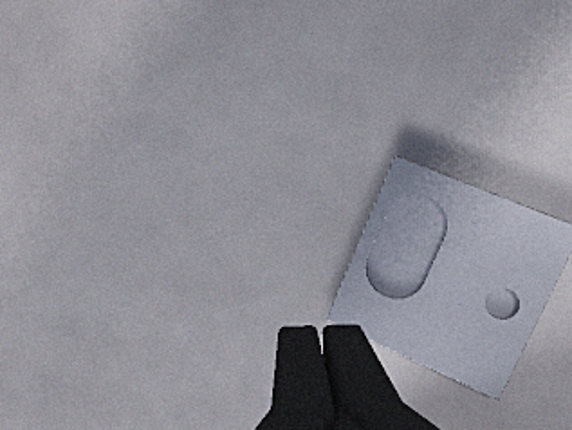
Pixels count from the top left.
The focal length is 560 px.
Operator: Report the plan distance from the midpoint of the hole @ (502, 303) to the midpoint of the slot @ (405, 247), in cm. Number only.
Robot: 4.2
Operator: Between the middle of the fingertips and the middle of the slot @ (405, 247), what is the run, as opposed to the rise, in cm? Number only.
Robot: 1.4
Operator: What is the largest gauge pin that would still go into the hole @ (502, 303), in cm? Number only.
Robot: 1.3
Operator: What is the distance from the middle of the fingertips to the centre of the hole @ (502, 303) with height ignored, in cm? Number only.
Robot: 5.4
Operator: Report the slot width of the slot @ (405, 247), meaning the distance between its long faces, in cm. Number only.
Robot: 2.4
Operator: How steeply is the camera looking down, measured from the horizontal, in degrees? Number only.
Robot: 75
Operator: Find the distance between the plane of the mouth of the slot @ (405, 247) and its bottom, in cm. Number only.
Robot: 0.4
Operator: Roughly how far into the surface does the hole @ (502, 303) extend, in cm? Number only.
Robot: 0.4
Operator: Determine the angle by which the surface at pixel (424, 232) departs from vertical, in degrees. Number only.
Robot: 90
